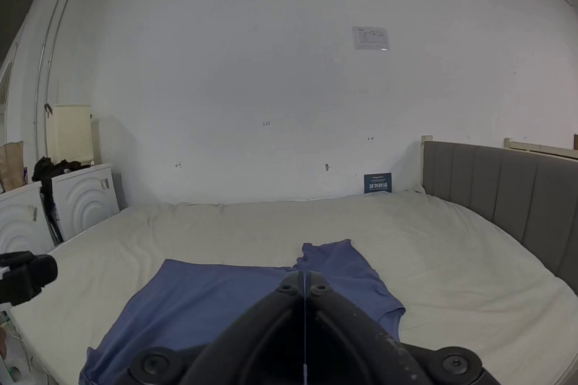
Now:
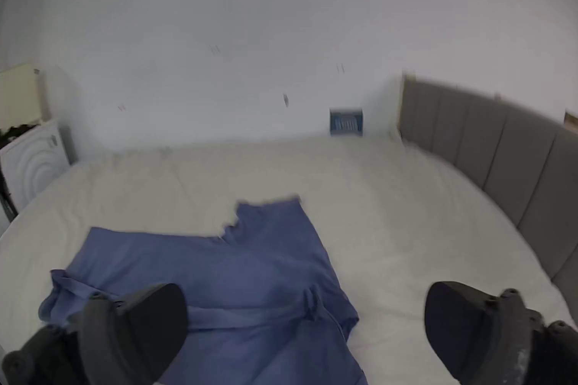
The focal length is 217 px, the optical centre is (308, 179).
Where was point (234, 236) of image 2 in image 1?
[305, 265]
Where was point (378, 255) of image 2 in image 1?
[413, 272]
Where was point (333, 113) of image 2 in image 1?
[366, 176]
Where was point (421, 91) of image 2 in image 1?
[438, 149]
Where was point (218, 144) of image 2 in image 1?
[269, 202]
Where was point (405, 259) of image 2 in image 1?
[433, 274]
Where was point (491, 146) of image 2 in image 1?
[494, 185]
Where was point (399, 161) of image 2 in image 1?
[424, 210]
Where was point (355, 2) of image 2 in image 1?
[377, 78]
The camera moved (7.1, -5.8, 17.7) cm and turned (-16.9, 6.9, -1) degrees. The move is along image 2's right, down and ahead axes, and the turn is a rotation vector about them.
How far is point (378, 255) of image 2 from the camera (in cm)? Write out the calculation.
In image 1: (413, 272)
Lens distortion: too large to triangulate
Depth by eye: about 39.3 cm
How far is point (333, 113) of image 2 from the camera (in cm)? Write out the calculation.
In image 1: (366, 176)
Lens distortion: small
Corrected for the turn = (366, 176) rotated by (16.9, -6.9, 1) degrees = (341, 111)
Disparity in x = 341 - 333 = 8 px, too small to triangulate
Depth by eye: about 108.1 cm
